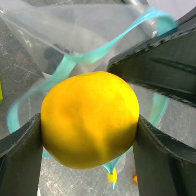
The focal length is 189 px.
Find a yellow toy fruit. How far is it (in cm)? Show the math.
Pixel: (89, 118)
Endpoints: (41, 125), (138, 115)
Size in pixels = √((138 - 41)² + (125 - 115)²) = 98 px
Real size ≈ 6.2 cm
Depth = focal length · real size / size in pixels = 189 · 6.2 / 98 = 12.0 cm
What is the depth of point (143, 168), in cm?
10.7
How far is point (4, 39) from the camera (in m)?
0.333
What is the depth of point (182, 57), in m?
0.130
